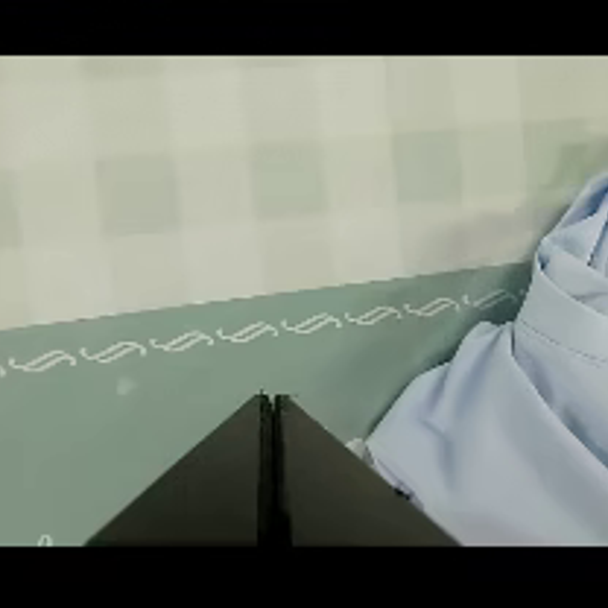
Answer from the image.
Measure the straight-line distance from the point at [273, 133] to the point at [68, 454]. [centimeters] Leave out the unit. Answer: 19.2
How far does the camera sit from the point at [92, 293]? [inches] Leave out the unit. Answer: 13.5
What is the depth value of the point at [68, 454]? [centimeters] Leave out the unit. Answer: 34.4
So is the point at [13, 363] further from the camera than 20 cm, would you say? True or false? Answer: true
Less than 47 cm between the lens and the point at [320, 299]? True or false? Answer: true
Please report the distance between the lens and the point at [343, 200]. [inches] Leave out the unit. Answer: 14.6
